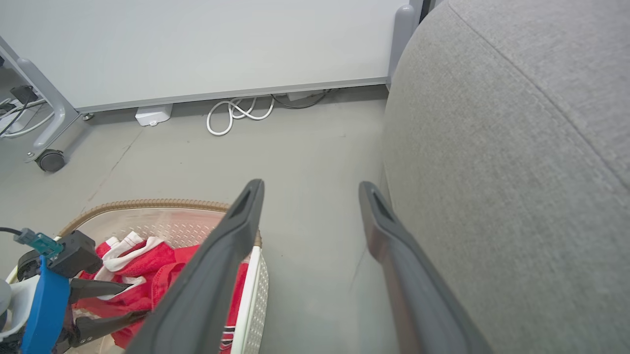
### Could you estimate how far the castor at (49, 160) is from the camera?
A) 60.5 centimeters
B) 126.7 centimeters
A) 60.5 centimeters

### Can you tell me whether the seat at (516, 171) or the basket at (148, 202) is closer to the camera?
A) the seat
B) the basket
A) the seat

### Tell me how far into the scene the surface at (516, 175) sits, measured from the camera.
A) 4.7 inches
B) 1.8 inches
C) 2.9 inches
A) 4.7 inches

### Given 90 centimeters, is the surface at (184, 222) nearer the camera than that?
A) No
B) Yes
B) Yes

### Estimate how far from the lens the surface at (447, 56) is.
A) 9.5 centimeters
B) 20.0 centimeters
B) 20.0 centimeters

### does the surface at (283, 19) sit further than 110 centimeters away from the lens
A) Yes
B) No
B) No

